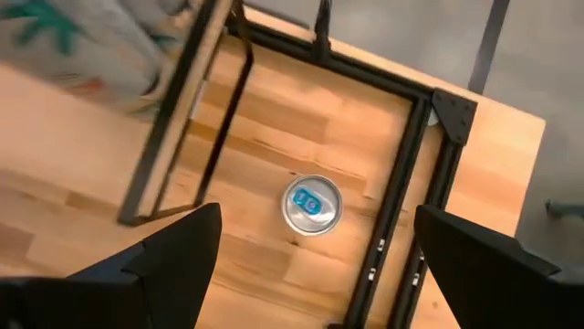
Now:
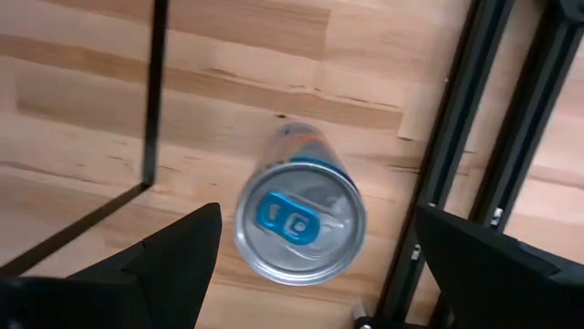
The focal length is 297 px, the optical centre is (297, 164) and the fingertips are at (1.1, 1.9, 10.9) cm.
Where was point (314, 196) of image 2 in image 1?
[321, 192]
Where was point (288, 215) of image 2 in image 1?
[308, 199]
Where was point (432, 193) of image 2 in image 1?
[382, 232]
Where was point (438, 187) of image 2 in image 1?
[386, 229]
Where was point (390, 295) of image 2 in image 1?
[353, 308]
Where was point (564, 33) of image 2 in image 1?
[451, 148]
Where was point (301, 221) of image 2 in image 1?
[313, 203]
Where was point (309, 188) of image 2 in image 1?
[320, 189]
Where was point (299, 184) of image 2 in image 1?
[316, 186]
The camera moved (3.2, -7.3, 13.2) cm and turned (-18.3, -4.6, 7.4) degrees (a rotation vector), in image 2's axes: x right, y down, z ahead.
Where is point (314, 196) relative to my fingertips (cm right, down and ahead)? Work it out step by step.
Match in image 1: (321, 192)
Lens distortion: small
With the camera's turn undone = (321, 192) rotated by (18.3, 4.6, -7.4) degrees = (343, 91)
Shift in y = 91 - 196 = -105 px
Pixels from centre = 91 - 164 = -73 px
Depth = (focal length × move down - pixels from centre × move ahead) / shift = (297 × (-7.3) - (-73) × 13.2) / (-105) = (-2168.1 - (-963.6)) / (-105) = -1204.5 / (-105) = 11.5 cm
Right of the camera = (x - centre x) × depth / focal length = (314 - 297) × 11.5 / 297 = 0.7 cm
Down from the camera = (y - centre y) × depth / focal length = (196 - 164) × 11.5 / 297 = 1.2 cm
Offset = (right, down, depth) - fingertips = (0.7, 1.2, 11.5) - (1.1, 1.9, 10.9) = (-0.4, -0.7, 0.6) cm
Between the fingers? maybe
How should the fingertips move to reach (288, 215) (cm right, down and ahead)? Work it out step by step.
Match in image 1: (308, 199)
Lens distortion: small
With the camera's turn undone = (308, 199) rotated by (18.3, 4.6, -7.4) degrees = (331, 100)
Shift in y = 100 - 215 = -115 px
Pixels from centre = 100 - 164 = -64 px
Depth = (focal length × move down - pixels from centre × move ahead) / shift = (297 × (-7.3) - (-64) × 13.2) / (-115) = (-2168.1 - (-844.8)) / (-115) = -1323.3 / (-115) = 11.5 cm
Right of the camera = (x - centre x) × depth / focal length = (288 - 297) × 11.5 / 297 = -0.3 cm
Down from the camera = (y - centre y) × depth / focal length = (215 - 164) × 11.5 / 297 = 2.0 cm
Offset = (right, down, depth) - fingertips = (-0.3, 2.0, 11.5) - (1.1, 1.9, 10.9) = (-1.4, 0.1, 0.6) cm
Between the fingers? yes
